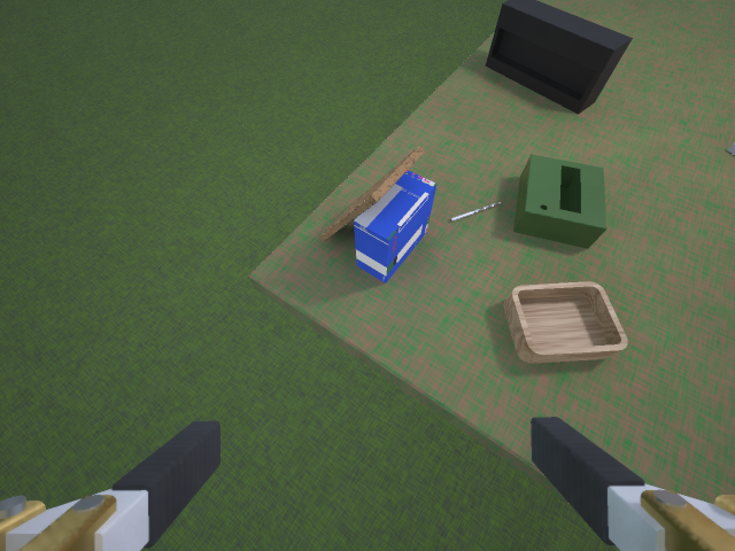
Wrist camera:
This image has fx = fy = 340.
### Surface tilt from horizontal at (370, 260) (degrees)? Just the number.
90

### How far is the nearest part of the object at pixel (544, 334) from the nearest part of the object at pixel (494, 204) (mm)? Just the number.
92

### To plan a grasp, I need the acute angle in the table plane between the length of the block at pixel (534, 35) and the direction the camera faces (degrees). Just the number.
39

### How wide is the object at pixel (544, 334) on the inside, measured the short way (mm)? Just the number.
49

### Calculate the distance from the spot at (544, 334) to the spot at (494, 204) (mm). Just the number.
140

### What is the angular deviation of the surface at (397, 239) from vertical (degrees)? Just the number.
1

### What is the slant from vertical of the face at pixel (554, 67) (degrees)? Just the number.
0

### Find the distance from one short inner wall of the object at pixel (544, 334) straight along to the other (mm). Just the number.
66

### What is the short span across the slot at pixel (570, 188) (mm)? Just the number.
18

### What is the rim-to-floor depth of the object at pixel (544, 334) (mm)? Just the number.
17

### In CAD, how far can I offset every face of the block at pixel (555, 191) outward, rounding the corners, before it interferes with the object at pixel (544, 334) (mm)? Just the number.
53

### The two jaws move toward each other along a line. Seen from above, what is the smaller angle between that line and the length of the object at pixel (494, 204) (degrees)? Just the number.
22

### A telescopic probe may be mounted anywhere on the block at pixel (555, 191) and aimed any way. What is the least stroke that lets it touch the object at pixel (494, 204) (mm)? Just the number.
15

